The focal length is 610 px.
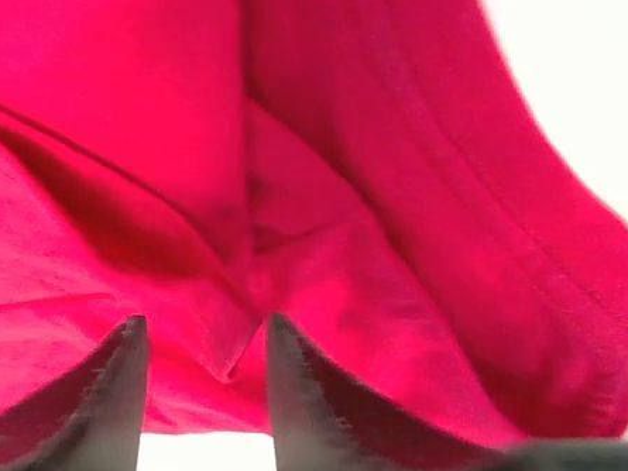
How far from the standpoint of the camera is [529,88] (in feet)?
0.447

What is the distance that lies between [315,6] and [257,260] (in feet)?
0.224

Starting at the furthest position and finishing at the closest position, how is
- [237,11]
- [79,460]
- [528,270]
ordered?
1. [528,270]
2. [237,11]
3. [79,460]

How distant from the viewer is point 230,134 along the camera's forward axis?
5.92 inches

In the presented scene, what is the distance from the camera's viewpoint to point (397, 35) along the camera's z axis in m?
0.132

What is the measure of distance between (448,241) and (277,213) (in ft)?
0.141

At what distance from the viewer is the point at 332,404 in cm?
8.8

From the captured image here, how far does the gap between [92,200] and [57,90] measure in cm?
3.2

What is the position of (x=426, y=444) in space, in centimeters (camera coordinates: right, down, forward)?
(1.2, 2.4, 7.2)

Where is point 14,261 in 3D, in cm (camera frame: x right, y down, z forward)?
(-10.0, 0.8, 19.0)

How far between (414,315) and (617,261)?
0.048 meters

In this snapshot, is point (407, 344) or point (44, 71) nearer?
point (44, 71)

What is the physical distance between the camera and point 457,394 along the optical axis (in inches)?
7.12

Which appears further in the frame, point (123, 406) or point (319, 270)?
point (319, 270)

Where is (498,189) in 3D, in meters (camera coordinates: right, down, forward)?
(0.041, -0.011, 0.148)

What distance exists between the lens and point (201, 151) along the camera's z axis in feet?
0.505

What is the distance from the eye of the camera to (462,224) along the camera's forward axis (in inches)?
6.07

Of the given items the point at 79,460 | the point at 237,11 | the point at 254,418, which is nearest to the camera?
the point at 79,460

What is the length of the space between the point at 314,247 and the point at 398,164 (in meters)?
0.031

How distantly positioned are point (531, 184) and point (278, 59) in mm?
63

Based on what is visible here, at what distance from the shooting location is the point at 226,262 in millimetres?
170

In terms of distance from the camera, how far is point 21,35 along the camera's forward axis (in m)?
0.147

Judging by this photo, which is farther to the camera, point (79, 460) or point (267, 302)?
point (267, 302)
